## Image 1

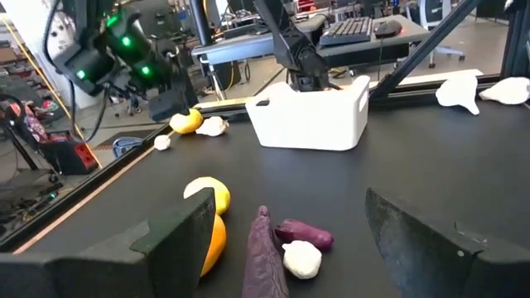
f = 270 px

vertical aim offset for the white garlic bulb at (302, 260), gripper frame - 11.7cm down
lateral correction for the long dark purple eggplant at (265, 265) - left
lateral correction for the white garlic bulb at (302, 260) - right
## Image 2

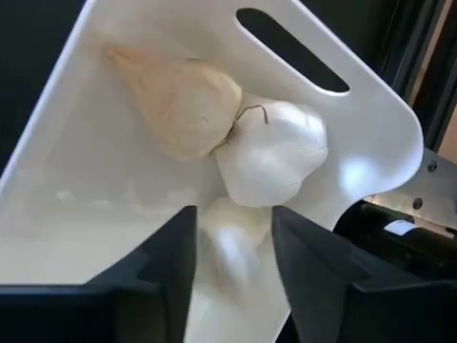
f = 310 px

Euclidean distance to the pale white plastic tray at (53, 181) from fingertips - 9.8cm
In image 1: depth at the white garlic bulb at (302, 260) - 23.7cm
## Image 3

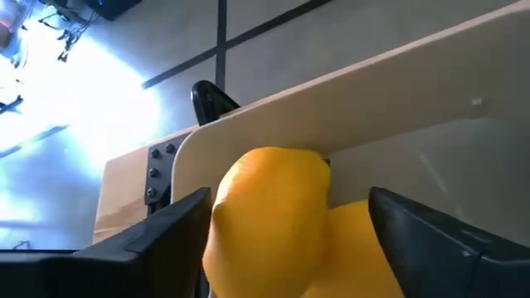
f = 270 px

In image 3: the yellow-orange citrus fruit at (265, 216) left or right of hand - left
